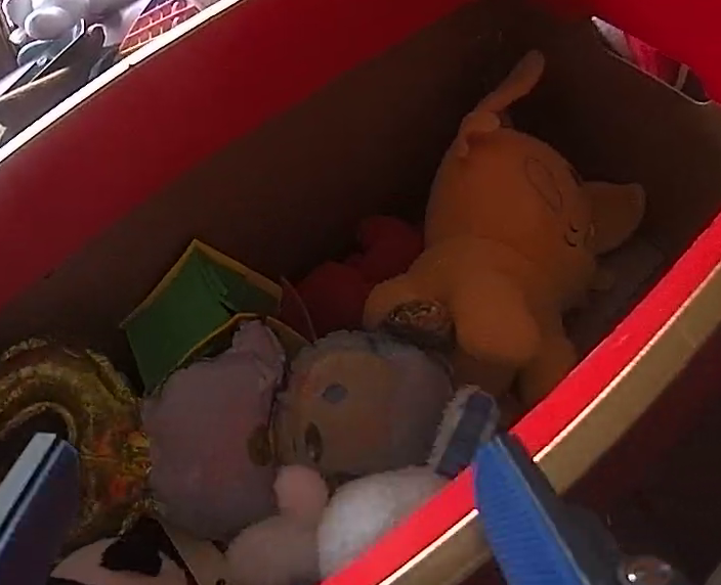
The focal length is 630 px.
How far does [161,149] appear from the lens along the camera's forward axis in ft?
0.993

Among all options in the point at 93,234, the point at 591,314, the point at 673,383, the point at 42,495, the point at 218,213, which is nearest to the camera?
the point at 42,495

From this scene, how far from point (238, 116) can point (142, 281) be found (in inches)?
4.25

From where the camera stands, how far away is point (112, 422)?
28.2 centimetres

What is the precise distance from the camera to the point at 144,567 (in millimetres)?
246

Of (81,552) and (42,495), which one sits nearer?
(42,495)

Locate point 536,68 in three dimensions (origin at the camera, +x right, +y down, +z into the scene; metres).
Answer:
(0.111, -0.137, 0.360)

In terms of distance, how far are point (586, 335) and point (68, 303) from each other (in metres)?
0.310

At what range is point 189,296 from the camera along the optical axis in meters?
0.334

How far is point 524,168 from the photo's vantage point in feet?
1.127

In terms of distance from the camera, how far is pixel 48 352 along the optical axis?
28.9 cm

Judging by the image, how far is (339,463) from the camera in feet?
0.890

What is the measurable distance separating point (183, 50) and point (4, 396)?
19.8 cm

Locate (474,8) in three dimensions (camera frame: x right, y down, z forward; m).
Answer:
(0.074, -0.173, 0.354)

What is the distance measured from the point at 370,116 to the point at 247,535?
0.793 feet

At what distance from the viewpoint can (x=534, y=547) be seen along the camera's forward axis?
0.295 feet

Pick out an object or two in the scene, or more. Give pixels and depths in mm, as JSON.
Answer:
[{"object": "rabbit", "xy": [340, 528], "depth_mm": 242}]

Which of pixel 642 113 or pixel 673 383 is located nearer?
pixel 673 383
